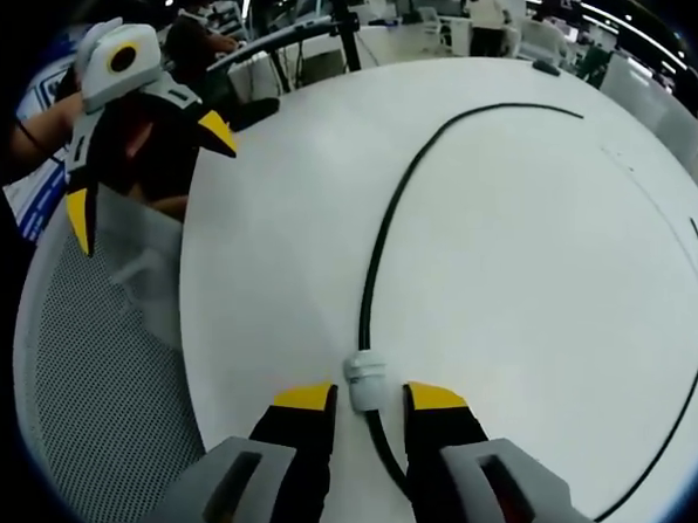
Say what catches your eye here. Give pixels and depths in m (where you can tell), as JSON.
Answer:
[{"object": "cable", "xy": [385, 225]}, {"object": "gland", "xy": [364, 378], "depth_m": 0.116}]

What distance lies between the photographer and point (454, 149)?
22.2 centimetres

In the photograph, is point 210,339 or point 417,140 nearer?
point 210,339

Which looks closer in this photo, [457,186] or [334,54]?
[457,186]

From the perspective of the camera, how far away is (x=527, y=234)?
0.507ft

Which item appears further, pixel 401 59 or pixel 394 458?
pixel 401 59

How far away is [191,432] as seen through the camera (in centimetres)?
14.0

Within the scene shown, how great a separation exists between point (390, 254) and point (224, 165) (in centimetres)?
28.0

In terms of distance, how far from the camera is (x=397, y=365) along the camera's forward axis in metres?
0.130

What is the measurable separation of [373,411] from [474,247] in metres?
0.127

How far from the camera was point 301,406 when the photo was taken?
8.1 cm

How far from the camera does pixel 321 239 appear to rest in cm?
19.0

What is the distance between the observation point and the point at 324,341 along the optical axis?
0.483 ft

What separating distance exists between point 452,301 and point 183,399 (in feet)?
0.759

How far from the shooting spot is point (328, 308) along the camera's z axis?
15.9 centimetres

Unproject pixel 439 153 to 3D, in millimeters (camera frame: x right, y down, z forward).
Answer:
(90, -109, 220)

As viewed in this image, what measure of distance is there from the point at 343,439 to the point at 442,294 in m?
0.106

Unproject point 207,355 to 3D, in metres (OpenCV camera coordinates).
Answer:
(-0.108, 0.070, 0.157)
